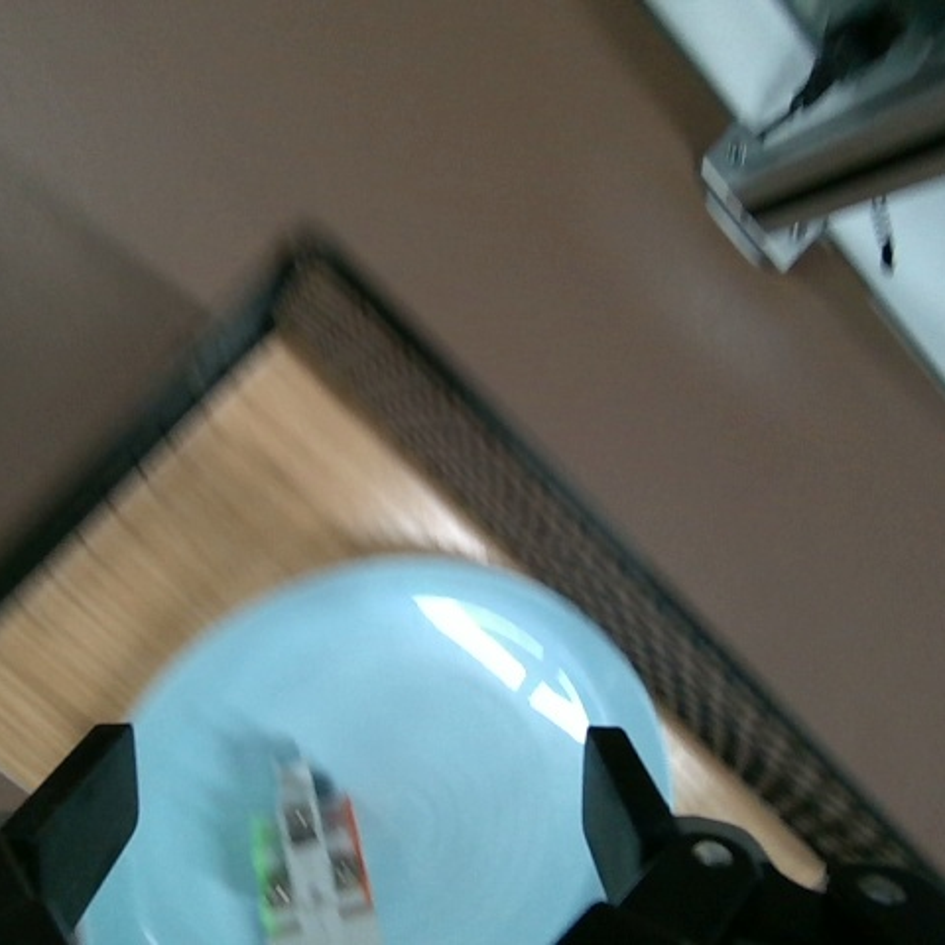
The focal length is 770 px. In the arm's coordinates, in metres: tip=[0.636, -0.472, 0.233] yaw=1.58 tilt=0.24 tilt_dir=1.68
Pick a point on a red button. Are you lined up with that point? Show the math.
Red button: at (345, 843)
Where the gripper would land: (317, 668)
Error right in the image ≈ 0.006 m
Error up in the image ≈ -0.057 m
Image right, in the arm's axes = (cos(yaw), sin(yaw)) = (cos(1.58), sin(1.58)) = (-0.009, 1.000)
Image up, in the arm's axes = (-sin(yaw), cos(yaw)) = (-1.000, -0.009)
Move = error right · image right + error up · image up = 0.006 · (-0.009, 1.000) + (-0.057) · (-1.000, -0.009) = (0.057, 0.007) m
Target = tip + move = (0.636, -0.472) + (0.057, 0.007) = (0.693, -0.465) m
Distance to move = √(0.057² + 0.007²) = 0.057 m
Lined up (within 0.02 m)? 0.057 ≥ 0.02, so no
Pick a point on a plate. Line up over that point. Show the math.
Plate: at (441, 711)
Where the gripper would land: (317, 668)
Error right in the image ≈ 0.040 m
Error up in the image ≈ -0.018 m
Image right, in the arm's axes = (cos(yaw), sin(yaw)) = (cos(1.58), sin(1.58)) = (-0.009, 1.000)
Image up, in the arm's axes = (-sin(yaw), cos(yaw)) = (-1.000, -0.009)
Move = error right · image right + error up · image up = 0.040 · (-0.009, 1.000) + (-0.018) · (-1.000, -0.009) = (0.018, 0.040) m
Target = tip + move = (0.636, -0.472) + (0.018, 0.040) = (0.654, -0.432) m
Distance to move = √(0.018² + 0.040²) = 0.044 m
Lined up before the move (within 0.02 m)? 0.044 ≥ 0.02, so no
